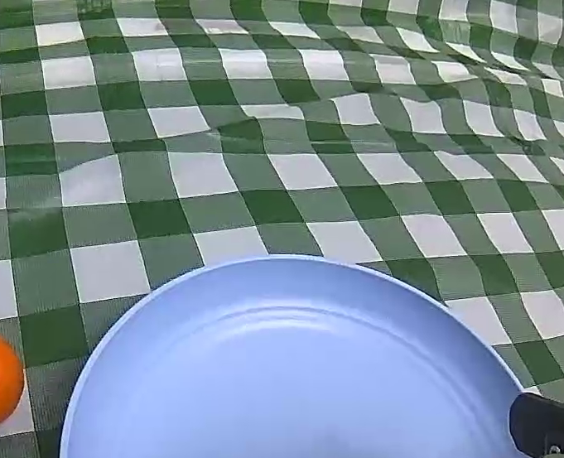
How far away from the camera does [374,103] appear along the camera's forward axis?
43.0cm

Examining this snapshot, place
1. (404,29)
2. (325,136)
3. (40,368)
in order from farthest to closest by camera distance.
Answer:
1. (404,29)
2. (325,136)
3. (40,368)

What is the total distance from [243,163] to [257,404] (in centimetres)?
15.5

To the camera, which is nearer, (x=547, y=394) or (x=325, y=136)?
(x=547, y=394)

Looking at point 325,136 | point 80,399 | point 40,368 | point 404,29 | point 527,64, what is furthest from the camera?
point 527,64

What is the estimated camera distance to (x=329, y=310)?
0.901 ft

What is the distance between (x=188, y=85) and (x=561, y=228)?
266mm

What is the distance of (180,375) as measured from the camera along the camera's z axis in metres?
0.231

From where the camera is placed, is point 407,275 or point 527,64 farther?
point 527,64

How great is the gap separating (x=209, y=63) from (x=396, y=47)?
0.179 meters

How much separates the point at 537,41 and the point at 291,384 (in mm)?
524

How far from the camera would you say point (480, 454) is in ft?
0.819

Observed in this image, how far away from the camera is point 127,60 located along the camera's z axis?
0.394 meters

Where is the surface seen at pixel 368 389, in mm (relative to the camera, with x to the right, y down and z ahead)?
(39, 68, 259)

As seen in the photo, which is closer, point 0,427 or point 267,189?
point 0,427

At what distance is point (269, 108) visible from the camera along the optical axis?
0.396 m

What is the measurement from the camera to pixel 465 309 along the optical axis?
1.045 ft

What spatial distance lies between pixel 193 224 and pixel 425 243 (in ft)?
0.424

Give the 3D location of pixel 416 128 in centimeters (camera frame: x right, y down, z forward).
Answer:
(9.5, -7.3, 42.5)

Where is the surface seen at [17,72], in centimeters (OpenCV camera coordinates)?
(-16.4, -10.8, 36.5)

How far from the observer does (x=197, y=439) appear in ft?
0.715

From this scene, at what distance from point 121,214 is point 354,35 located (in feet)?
0.968

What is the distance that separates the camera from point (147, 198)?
310 mm
